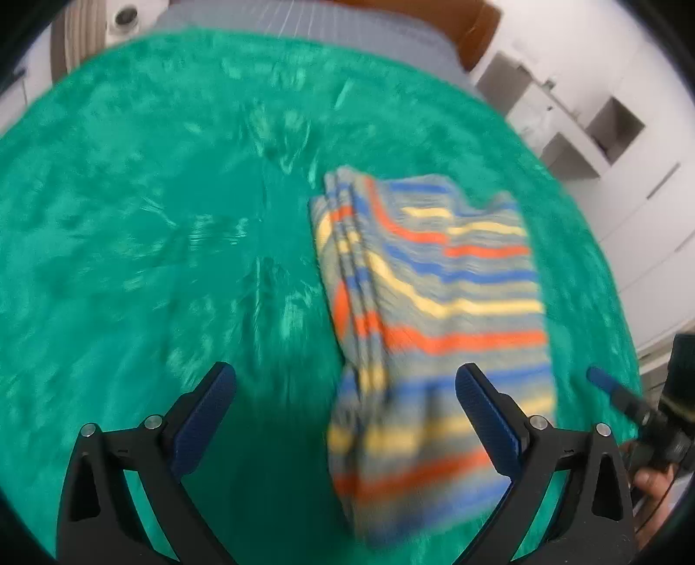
Q1. More than 19 centimetres between the camera and the spot at (234, 461)?
A1. No.

Q2. Say the depth of the spot at (422, 196). In cm, please. Roughly is fine. Say it as you would aloud.
A2. Twenty centimetres.

Q3. What's the length of the vector from the spot at (422, 196) to the spot at (489, 125) in cm? Roughly is fine. Say it as you would aloud.
A3. Fifty-three centimetres.

